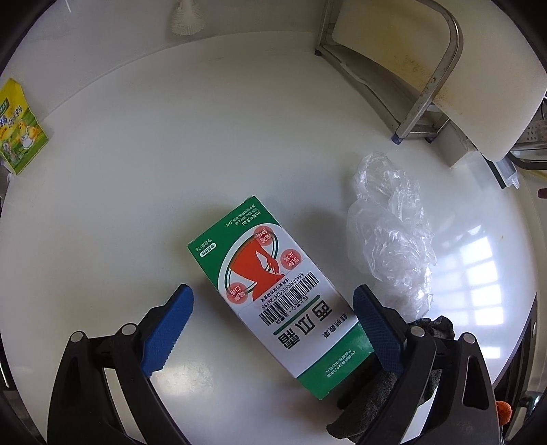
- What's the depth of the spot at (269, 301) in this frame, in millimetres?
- around 102 millimetres
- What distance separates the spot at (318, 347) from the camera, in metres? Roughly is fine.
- around 0.09 metres
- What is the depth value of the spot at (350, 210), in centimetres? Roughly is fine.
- around 13 centimetres
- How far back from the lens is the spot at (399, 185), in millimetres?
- around 153 millimetres
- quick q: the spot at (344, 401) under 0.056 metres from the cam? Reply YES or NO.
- NO
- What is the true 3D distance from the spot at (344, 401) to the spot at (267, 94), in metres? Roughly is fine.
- around 0.29 metres
